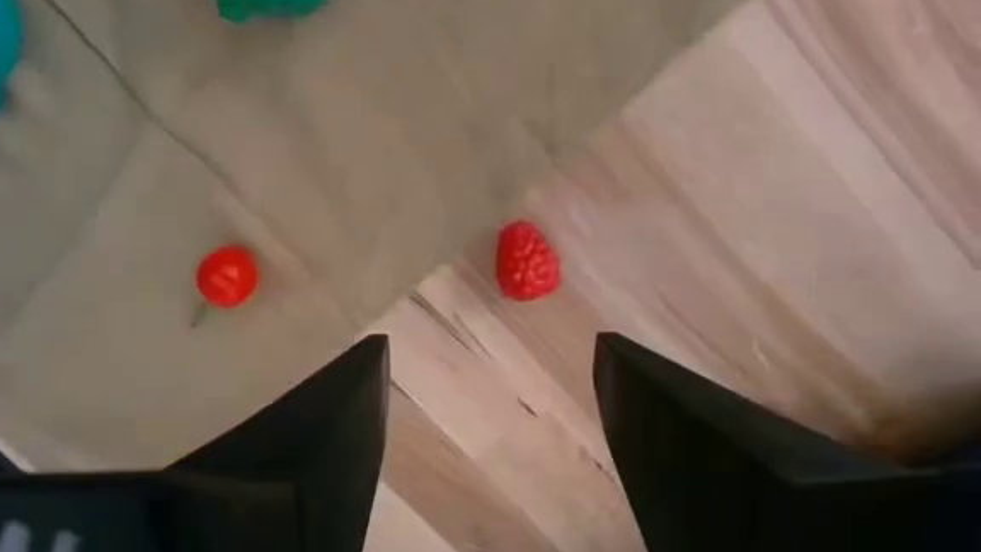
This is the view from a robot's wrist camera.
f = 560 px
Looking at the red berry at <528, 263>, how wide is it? 0.9 inches
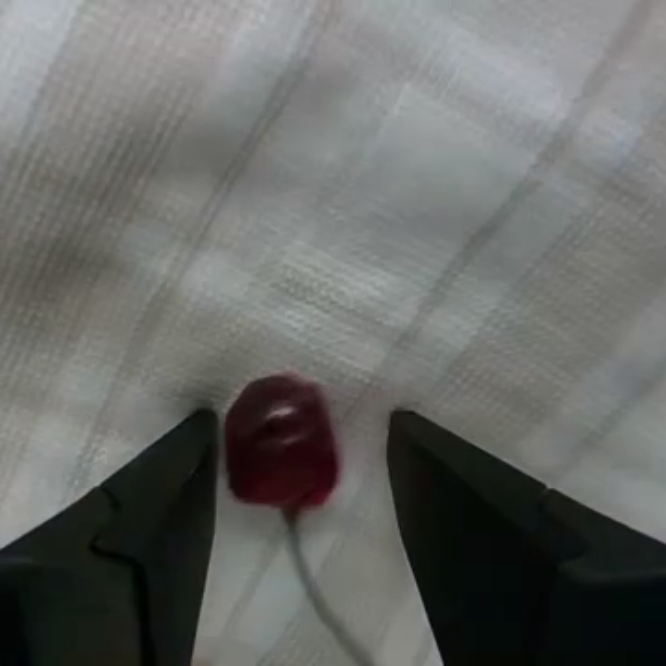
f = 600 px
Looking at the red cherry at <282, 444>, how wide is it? 0.7 inches
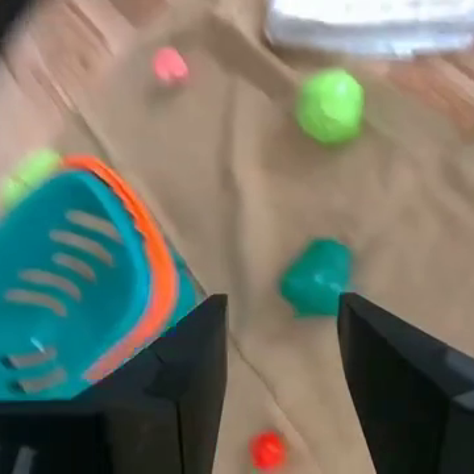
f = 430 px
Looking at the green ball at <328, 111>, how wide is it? 1.8 inches
